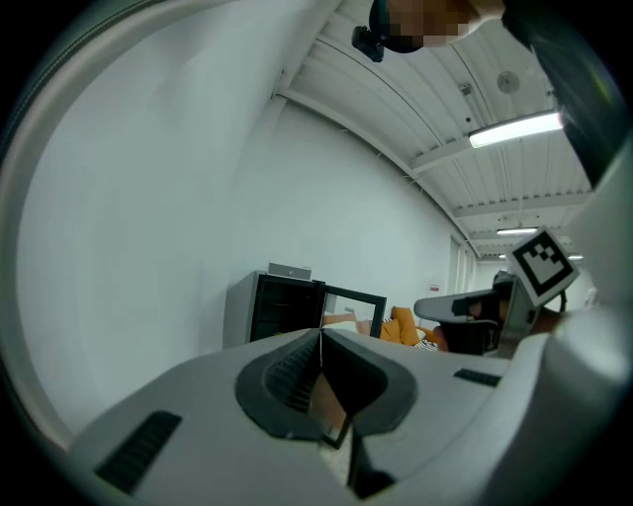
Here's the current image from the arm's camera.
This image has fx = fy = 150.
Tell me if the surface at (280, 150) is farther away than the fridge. Yep.
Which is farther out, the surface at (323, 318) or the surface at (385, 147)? The surface at (385, 147).
